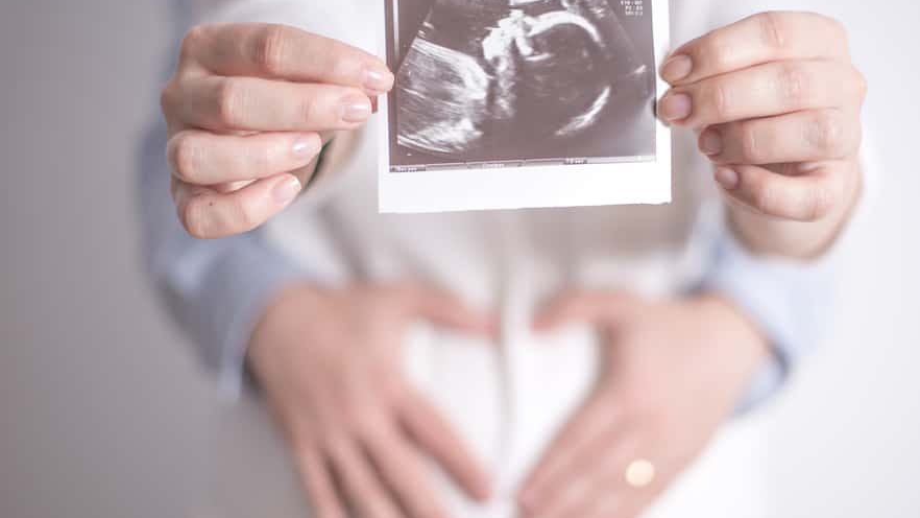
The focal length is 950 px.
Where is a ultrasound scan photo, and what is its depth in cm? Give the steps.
Pixel: (521, 72)
Opposite edges: (397, 78), (654, 68)
Apparent span = sqrt((654 - 397)^2 + (78 - 68)^2) = 257 px
Physical span ≈ 9.2 cm
Depth = focal length * physical span / apparent span = 950 * 9.2 / 257 = 34.0 cm
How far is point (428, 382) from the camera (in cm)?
46.9
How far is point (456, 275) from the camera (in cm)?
49.5
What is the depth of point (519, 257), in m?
0.493
